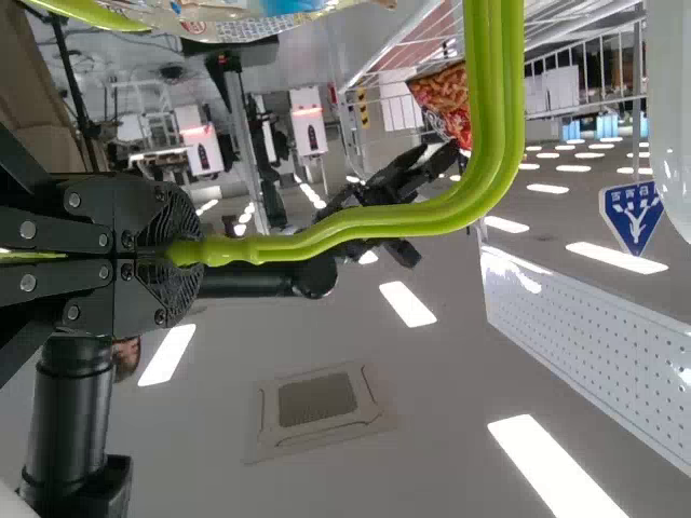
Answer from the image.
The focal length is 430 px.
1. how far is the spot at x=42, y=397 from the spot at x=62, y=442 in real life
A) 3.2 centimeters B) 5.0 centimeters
B) 5.0 centimeters
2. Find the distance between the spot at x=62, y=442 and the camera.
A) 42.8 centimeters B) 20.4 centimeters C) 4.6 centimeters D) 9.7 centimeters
A) 42.8 centimeters
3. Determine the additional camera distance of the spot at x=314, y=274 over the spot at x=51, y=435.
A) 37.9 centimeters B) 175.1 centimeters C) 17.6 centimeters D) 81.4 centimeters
C) 17.6 centimeters
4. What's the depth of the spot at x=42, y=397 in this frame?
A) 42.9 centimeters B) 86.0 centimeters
A) 42.9 centimeters
